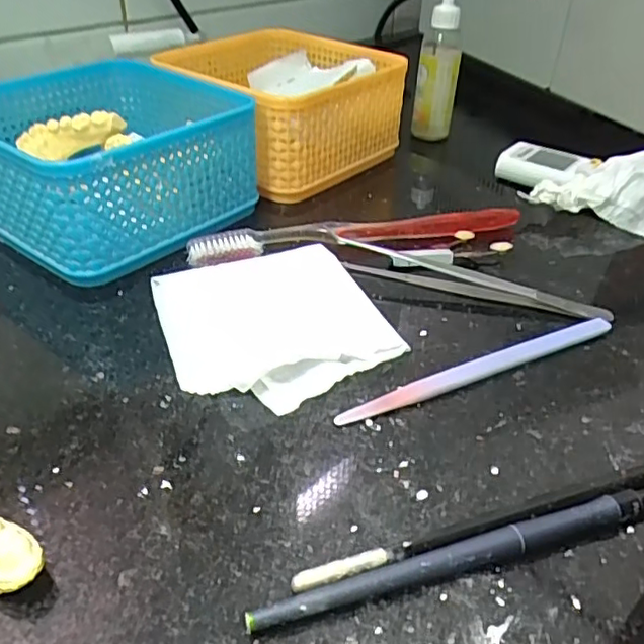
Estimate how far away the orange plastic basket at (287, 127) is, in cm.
41.8
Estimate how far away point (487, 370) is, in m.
0.25
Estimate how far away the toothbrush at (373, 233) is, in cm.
33.3
